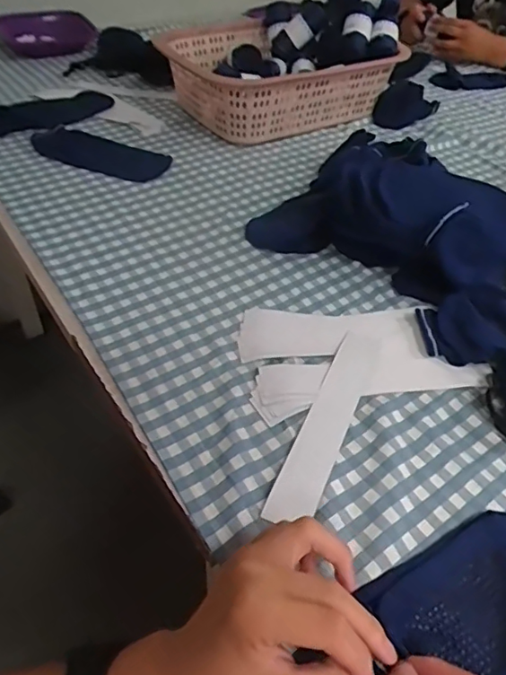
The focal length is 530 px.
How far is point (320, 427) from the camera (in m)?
0.44
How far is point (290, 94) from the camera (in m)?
0.84
